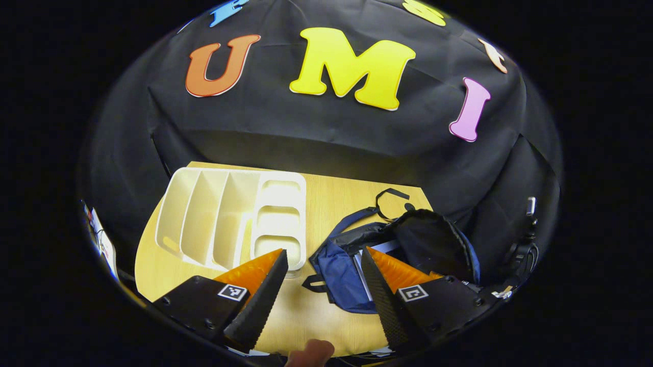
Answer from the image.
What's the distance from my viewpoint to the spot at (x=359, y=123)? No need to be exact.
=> About 19 inches from the camera.
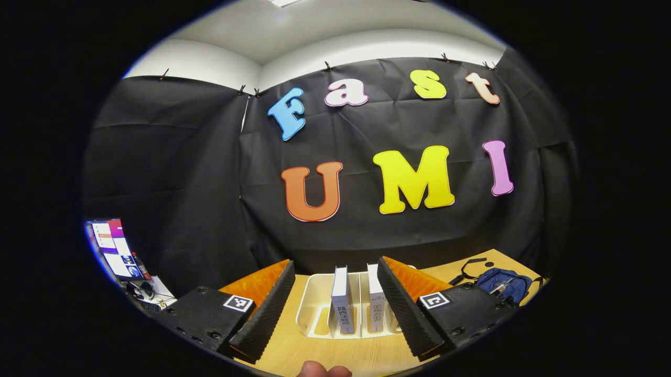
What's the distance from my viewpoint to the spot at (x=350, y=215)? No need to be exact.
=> About 26 inches from the camera.
